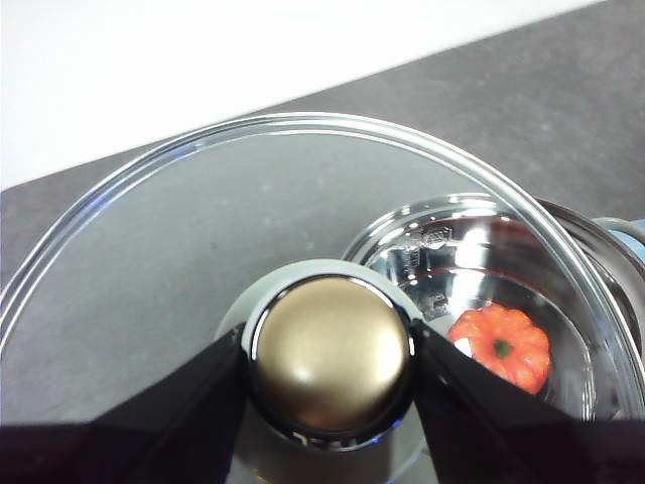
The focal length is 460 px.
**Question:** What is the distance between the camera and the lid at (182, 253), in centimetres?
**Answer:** 60.7

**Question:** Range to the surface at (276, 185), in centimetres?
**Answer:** 67.1

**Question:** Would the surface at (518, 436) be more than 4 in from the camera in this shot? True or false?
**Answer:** false

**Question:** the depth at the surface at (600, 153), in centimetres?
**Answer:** 62.0

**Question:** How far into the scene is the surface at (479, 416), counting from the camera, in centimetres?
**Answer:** 8.2

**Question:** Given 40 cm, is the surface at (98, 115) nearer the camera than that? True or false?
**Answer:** false

